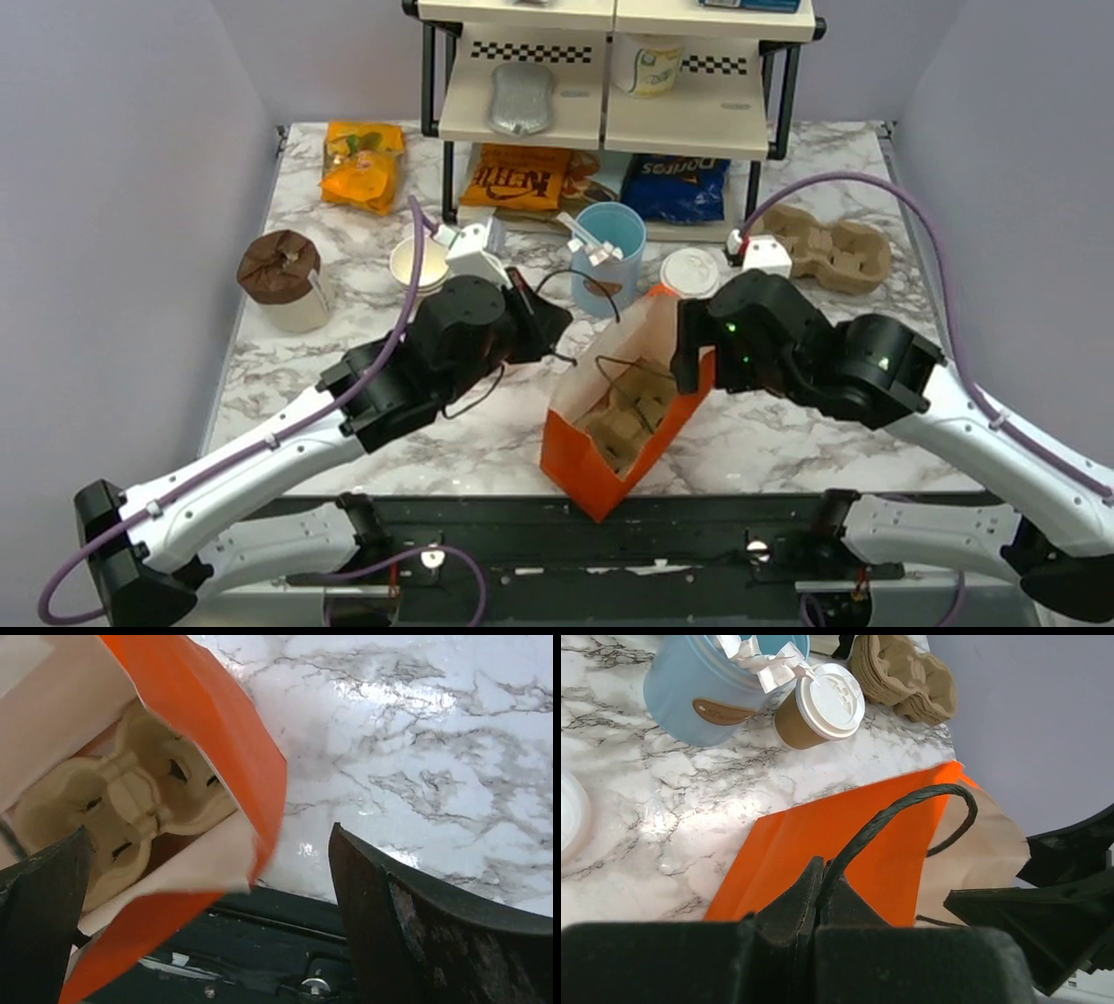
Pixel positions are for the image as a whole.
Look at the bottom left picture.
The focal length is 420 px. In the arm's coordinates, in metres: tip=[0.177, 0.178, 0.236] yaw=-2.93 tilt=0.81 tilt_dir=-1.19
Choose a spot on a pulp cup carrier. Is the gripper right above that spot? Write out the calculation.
Pulp cup carrier: pixel (134, 795)
Spot straight below the gripper: (263, 790)
Offset right in the image ≈ -0.090 m
Offset up in the image ≈ 0.002 m
Image right, in the arm's axes = (cos(yaw), sin(yaw)) = (cos(-2.93), sin(-2.93)) = (-0.978, -0.210)
Image up, in the arm's axes = (-sin(yaw), cos(yaw)) = (0.210, -0.978)
Move = offset right × image right + offset up × image up = -0.090 × (-0.978, -0.210) + 0.002 × (0.210, -0.978) = (0.088, 0.017) m
Goal = tip + move = (0.177, 0.178) + (0.088, 0.017) = (0.265, 0.195) m
Distance to move = √(0.088² + 0.017²) = 0.090 m
Lined up (within 0.02 m)? 0.090 ≥ 0.02, so no
